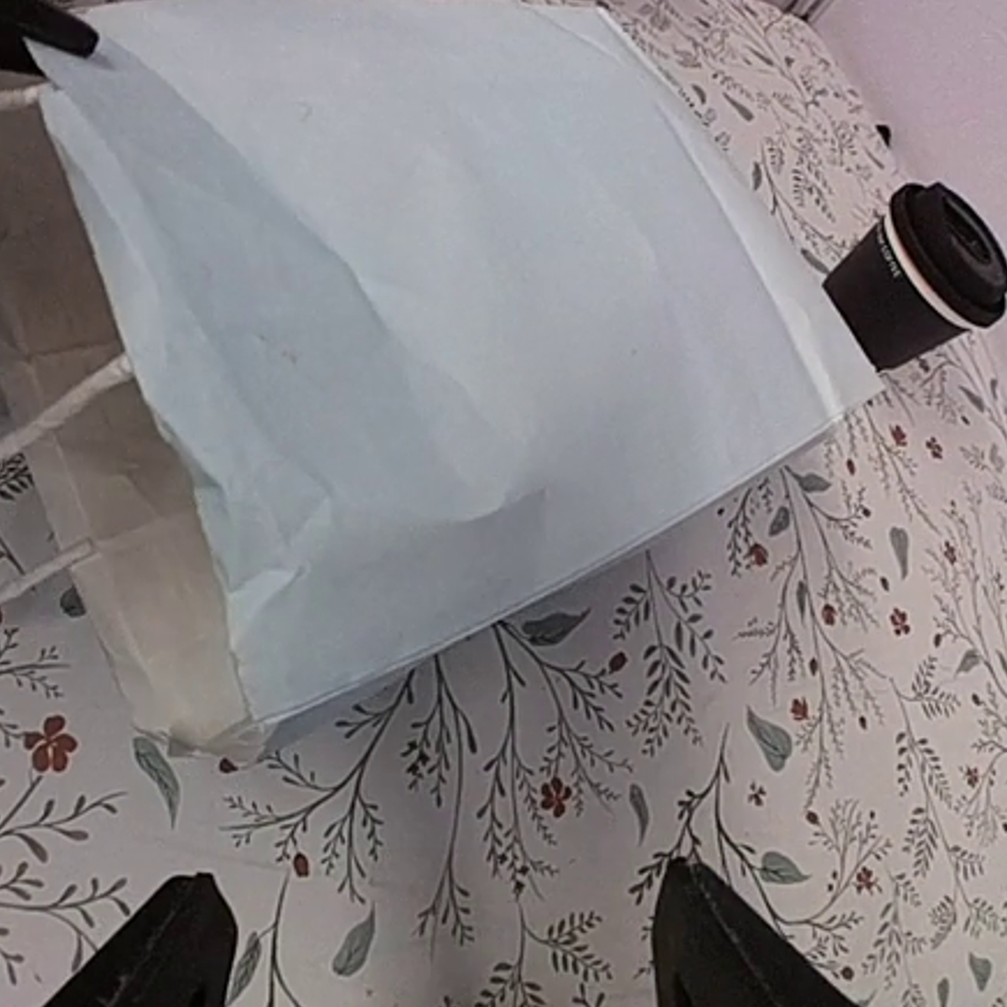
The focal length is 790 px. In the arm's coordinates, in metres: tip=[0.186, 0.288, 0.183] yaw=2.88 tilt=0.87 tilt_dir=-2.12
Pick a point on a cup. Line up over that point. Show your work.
Cup: pixel (924, 281)
Where the gripper would land: (273, 851)
Error right in the image: about 0.290 m
Error up in the image: about 0.241 m
Image right, in the arm's axes = (cos(yaw), sin(yaw)) = (cos(2.88), sin(2.88)) = (-0.966, 0.259)
Image up, in the arm's axes = (-sin(yaw), cos(yaw)) = (-0.259, -0.966)
Move = error right * image right + error up * image up = 0.290 * (-0.966, 0.259) + 0.241 * (-0.259, -0.966) = (-0.343, -0.158) m
New position = tip + move = (0.186, 0.288) + (-0.343, -0.158) = (-0.157, 0.130) m
Length of the move = sqrt((-0.343)^2 + (-0.158)^2) = 0.378 m
Lined up before the move (within 0.02 m)? 0.378 >= 0.02, so no
